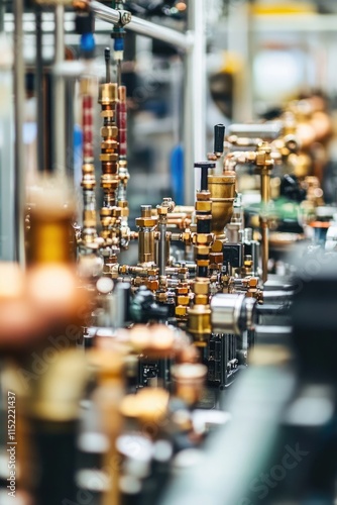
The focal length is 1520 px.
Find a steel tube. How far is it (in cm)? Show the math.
Pixel: (59, 99)
Edges: (59, 4), (61, 174)
Size in the image = sqrt((61 - 59)**2 + (174 - 4)**2) = 170 px
Actual size ~ 28.4 cm
Depth = focal length * actual size / size in the image = 1520 * 28.4 / 170 = 253.9 cm
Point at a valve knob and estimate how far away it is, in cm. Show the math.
Pixel: (219, 138)
Edges: (218, 155), (219, 124)
Size in the image = sqrt((219 - 218)**2 + (155 - 124)**2) = 31 px
Actual size ~ 3.9 cm
Depth = focal length * actual size / size in the image = 1520 * 3.9 / 31 = 191.2 cm
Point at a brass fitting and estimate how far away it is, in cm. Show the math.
Pixel: (221, 200)
Edges: (219, 235), (224, 172)
Size in the image = sqrt((224 - 219)**2 + (235 - 172)**2) = 63 px
Actual size ~ 7.8 cm
Depth = focal length * actual size / size in the image = 1520 * 7.8 / 63 = 188.2 cm
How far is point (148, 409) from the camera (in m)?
1.577
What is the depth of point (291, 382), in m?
1.627
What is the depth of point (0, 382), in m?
1.575
